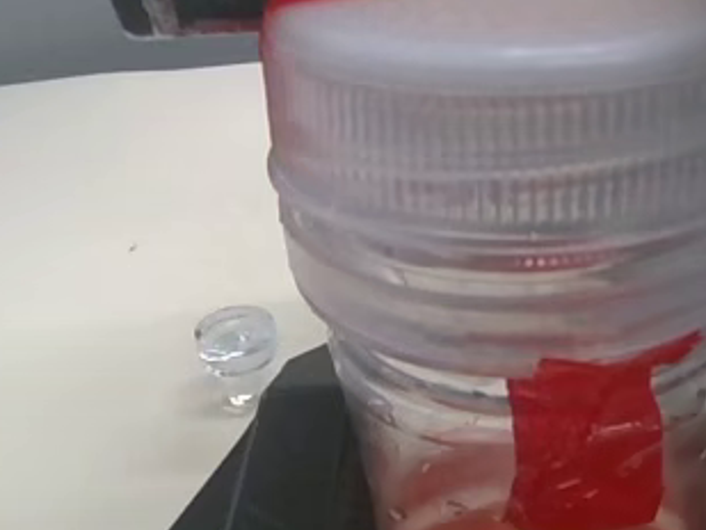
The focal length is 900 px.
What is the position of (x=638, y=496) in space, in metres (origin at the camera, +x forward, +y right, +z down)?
(0.062, 0.020, 0.017)

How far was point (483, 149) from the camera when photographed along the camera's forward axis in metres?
0.054

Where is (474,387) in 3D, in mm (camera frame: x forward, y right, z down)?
(61, 8, 8)

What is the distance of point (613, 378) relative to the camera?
58 millimetres

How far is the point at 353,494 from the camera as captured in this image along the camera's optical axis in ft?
0.219

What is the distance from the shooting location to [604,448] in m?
0.060

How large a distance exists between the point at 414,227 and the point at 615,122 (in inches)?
0.55

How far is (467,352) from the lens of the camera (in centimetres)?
6.0

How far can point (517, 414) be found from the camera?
60 millimetres

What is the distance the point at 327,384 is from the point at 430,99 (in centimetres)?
2.9

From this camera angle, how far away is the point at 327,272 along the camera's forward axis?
0.207ft

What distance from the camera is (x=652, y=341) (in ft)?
0.191

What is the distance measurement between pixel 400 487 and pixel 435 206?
0.079 ft

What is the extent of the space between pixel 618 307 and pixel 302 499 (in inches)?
1.00

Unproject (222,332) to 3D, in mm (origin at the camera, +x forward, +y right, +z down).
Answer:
(326, -46, 24)

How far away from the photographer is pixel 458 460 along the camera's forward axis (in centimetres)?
6.4

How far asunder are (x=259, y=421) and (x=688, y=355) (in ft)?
0.107
